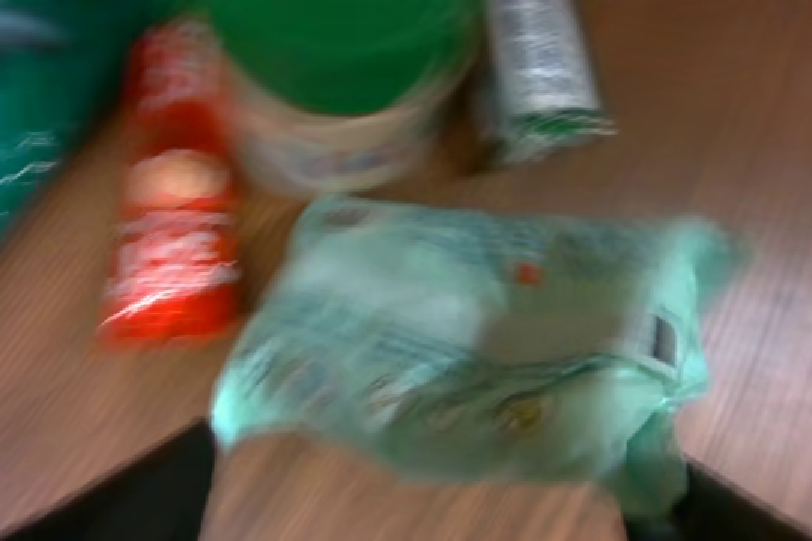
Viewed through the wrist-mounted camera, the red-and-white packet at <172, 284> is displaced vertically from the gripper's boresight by 0.3 inches up.
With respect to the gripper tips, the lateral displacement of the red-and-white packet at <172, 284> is 2.8 inches to the left.
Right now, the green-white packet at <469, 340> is 2.3 inches from the gripper tips.
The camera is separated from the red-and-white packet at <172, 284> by 5.6 inches.
